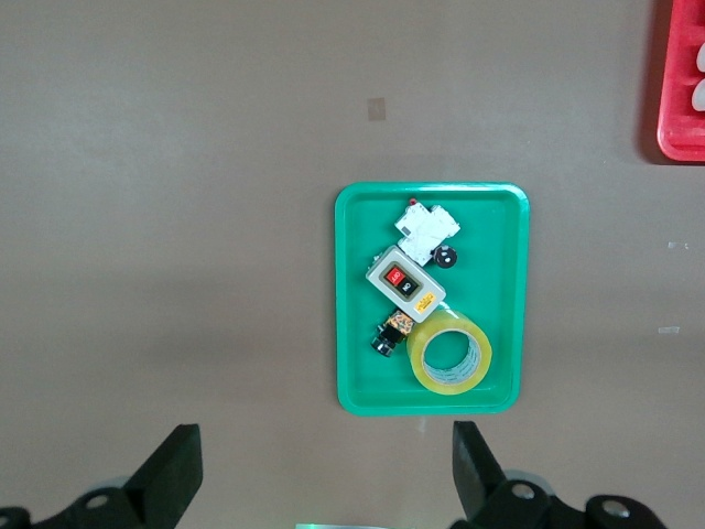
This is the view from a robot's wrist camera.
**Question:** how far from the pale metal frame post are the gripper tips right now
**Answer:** No pale metal frame post visible.

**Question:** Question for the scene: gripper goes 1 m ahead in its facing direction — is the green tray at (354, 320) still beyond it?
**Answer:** No.

